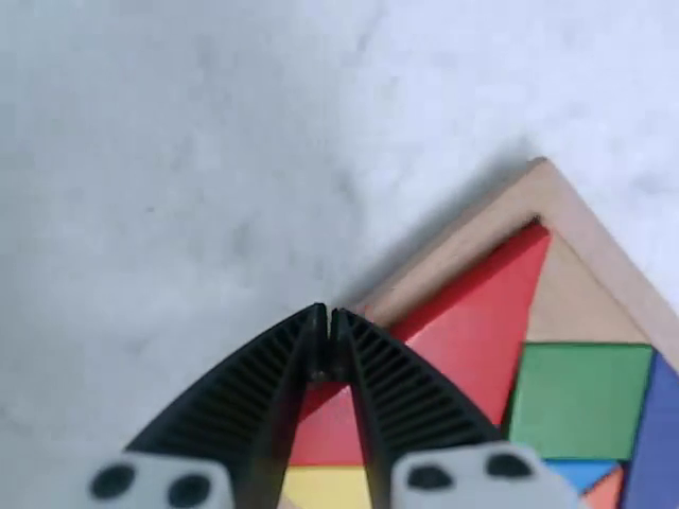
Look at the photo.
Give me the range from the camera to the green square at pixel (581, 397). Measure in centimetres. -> 13.6 cm
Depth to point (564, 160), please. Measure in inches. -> 4.8 in
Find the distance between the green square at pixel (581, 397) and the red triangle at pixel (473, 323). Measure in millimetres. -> 40 mm
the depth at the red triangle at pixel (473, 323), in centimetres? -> 12.7 cm
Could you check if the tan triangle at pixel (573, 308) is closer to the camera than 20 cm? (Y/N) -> Y
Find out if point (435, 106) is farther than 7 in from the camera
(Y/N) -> N
